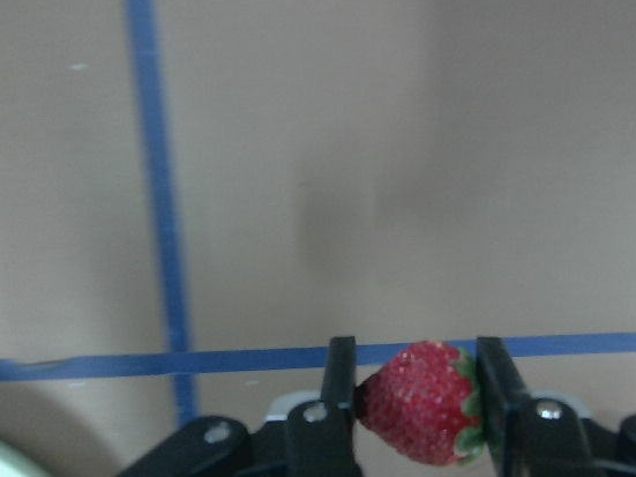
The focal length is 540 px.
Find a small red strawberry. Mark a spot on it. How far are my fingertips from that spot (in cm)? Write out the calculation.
Where the fingertips would meet: at (417, 373), depth ≈ 15.9 cm
Small red strawberry: at (423, 401), depth ≈ 13.4 cm
Forward = object depth - fingertip depth = 13.4 - 15.9 = -2.5 cm
Right of the fingertips ≈ 0.0 cm
Down from the fingertips ≈ 0.1 cm
Distance = √(forward² + right² + down²) = √((-2.5)² + 0.0² + 0.1²) = 2.5 cm
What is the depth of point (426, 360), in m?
0.140
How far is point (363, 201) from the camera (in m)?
0.210
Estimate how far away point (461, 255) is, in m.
0.222
